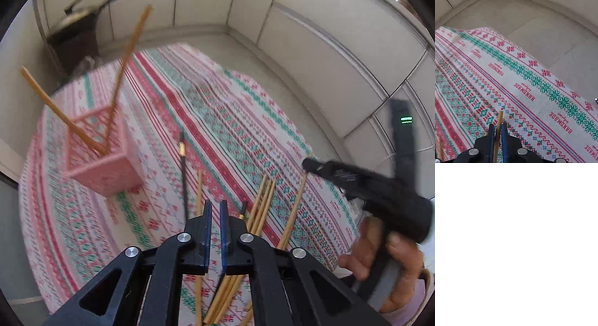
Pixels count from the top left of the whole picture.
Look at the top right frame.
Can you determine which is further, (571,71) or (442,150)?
(571,71)

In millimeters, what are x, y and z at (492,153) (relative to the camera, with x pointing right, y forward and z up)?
(-16, 75, -50)

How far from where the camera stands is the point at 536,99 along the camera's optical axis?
17.9 centimetres

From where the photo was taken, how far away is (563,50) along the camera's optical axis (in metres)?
0.530

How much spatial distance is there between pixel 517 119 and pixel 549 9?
2.510 feet

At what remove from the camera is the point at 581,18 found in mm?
531

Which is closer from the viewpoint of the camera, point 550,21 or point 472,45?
point 472,45

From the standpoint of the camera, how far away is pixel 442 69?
26.0 centimetres

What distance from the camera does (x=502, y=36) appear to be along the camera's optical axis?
0.270m

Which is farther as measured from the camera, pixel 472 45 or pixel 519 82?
pixel 472 45

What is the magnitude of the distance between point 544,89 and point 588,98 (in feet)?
1.093

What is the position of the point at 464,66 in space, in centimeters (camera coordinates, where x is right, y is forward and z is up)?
(-10.8, 24.6, 3.5)

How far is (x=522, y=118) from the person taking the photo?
0.174m

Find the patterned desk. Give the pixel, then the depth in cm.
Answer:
[540,77], 19.2 cm

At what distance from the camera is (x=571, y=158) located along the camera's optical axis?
0.133 metres

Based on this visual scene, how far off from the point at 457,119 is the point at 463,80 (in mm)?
79

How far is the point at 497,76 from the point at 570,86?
338 millimetres

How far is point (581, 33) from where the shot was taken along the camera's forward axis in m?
0.553
